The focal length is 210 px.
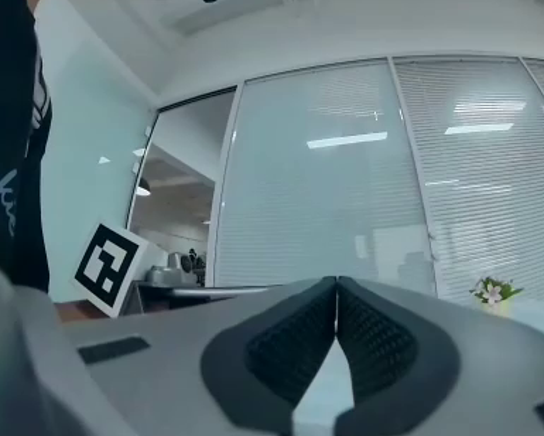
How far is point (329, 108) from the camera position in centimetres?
113.0

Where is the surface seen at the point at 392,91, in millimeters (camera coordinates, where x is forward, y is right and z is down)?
(989, 694, -758)

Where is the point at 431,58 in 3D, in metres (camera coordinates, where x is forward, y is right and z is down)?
(0.915, 1.041, -1.079)

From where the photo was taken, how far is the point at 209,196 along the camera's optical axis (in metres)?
3.151

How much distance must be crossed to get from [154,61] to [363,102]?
2.195 meters

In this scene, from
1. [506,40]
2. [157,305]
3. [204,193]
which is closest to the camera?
[157,305]

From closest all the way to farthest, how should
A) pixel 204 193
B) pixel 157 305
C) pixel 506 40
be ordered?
pixel 157 305
pixel 506 40
pixel 204 193

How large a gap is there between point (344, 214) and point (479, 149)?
2.727 ft

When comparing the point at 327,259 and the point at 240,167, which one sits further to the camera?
the point at 240,167

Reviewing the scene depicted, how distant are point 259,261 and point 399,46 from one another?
1.688m

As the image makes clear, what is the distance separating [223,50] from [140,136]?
1.084 metres

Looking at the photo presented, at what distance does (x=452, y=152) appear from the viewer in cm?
79.3

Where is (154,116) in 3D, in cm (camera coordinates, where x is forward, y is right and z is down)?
(183.3, -113.6, -86.8)

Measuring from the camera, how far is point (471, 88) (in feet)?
2.532

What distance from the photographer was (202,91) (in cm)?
161.4

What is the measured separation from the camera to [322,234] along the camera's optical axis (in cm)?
100.4

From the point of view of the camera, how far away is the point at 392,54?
3.299 feet

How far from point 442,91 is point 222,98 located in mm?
1732

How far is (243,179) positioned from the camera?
125.0 centimetres

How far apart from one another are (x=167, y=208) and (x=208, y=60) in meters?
2.235

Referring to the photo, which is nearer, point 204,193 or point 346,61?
point 346,61

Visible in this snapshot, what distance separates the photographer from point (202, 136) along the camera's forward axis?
2.531 meters
